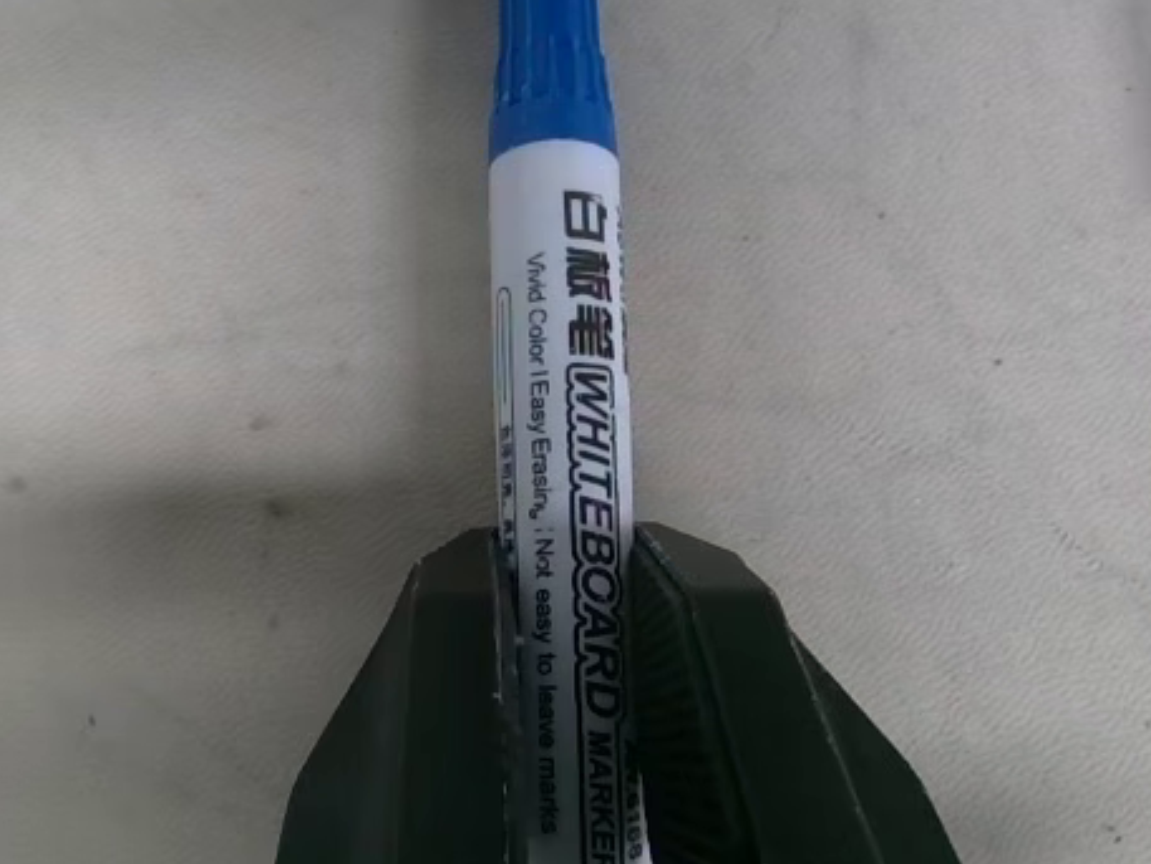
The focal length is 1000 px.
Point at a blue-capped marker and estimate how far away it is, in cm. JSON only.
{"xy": [555, 154], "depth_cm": 9.5}
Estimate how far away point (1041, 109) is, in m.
0.115
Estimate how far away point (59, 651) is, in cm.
10.1
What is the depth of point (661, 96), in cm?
11.3
